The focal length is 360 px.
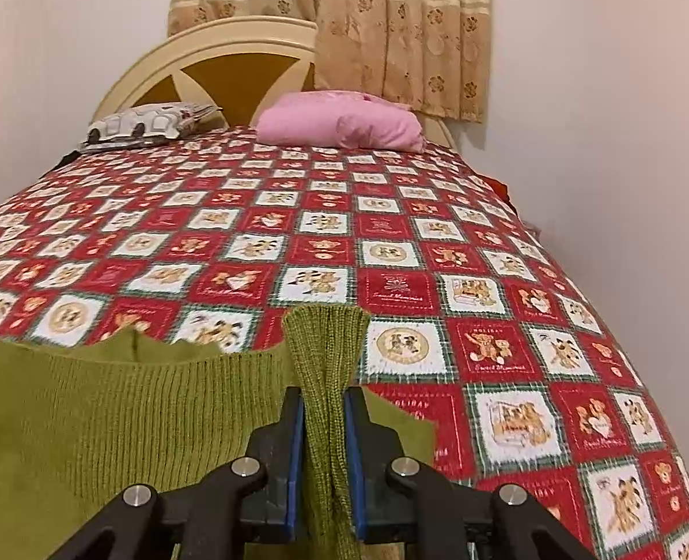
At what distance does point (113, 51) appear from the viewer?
1264 mm

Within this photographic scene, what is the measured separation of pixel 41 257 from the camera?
0.44 metres

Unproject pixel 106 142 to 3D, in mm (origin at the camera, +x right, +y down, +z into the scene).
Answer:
(-984, -608, 1169)

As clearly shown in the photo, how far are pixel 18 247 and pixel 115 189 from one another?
31.1cm

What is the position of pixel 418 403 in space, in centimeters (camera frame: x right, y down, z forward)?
(6.2, 10.0, 27.3)

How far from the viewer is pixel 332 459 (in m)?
0.10

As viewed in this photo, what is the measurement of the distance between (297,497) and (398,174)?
2.800 ft

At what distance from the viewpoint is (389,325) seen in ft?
1.17

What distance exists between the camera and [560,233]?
63.26 inches

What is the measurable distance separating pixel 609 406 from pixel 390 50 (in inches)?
59.68

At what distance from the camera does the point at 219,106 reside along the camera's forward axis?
1438 millimetres

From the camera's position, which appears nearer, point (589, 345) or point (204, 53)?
point (589, 345)

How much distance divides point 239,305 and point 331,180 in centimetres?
48.8

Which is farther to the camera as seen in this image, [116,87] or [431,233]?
[116,87]

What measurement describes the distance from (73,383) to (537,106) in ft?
6.41

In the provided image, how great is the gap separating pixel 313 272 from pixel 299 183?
0.37 m

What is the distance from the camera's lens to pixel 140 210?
0.59 meters

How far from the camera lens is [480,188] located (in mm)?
906

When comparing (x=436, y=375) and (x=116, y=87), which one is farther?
(x=116, y=87)

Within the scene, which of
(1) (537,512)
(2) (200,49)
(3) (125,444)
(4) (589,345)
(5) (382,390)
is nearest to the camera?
(1) (537,512)

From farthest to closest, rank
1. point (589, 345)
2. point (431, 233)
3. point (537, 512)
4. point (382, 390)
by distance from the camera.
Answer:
point (431, 233), point (589, 345), point (382, 390), point (537, 512)

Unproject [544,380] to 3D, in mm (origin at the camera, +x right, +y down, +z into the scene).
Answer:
(199, 94, 299)

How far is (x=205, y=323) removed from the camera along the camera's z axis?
33.8 cm
